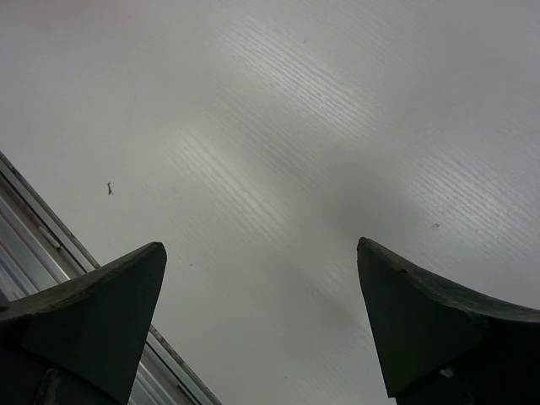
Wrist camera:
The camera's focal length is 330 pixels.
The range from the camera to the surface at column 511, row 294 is 8.5 in.
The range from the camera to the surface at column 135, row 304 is 4.6 in.
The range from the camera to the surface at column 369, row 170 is 9.5 in.
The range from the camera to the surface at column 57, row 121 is 13.5 in.
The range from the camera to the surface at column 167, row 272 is 12.1 in.
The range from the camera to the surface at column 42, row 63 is 13.6 in.
